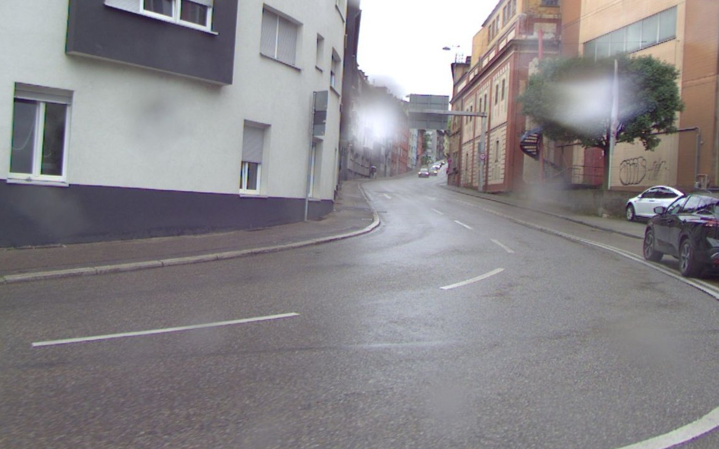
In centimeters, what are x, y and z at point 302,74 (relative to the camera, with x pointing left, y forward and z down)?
(181, 1906, -455)

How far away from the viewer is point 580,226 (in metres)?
22.7

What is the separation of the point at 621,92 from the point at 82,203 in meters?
26.8

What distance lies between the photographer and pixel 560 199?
36.1 m

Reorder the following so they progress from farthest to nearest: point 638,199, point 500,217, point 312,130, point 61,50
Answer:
point 638,199 → point 500,217 → point 312,130 → point 61,50

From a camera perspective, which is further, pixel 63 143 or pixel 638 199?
pixel 638 199

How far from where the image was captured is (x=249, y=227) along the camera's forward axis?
51.7 feet

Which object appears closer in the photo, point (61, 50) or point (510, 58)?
point (61, 50)

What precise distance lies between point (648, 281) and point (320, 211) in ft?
41.3

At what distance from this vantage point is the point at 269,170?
17726 millimetres

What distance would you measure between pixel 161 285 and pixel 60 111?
15.1 feet

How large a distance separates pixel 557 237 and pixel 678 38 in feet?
80.8

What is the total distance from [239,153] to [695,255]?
34.7ft

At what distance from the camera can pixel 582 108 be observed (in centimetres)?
3178

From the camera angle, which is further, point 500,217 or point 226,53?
point 500,217

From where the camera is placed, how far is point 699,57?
34.5 m

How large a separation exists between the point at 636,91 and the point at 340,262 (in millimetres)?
24757

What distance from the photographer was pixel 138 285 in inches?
554

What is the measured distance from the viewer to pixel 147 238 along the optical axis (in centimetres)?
1338

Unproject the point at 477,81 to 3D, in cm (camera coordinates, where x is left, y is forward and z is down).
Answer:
(-1117, 6078, -1338)

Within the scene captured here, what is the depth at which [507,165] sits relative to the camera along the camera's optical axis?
159 ft

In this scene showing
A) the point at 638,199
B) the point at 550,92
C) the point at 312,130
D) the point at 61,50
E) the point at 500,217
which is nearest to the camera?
the point at 61,50

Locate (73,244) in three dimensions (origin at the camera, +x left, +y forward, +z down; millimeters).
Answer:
(5979, 12247, 415)
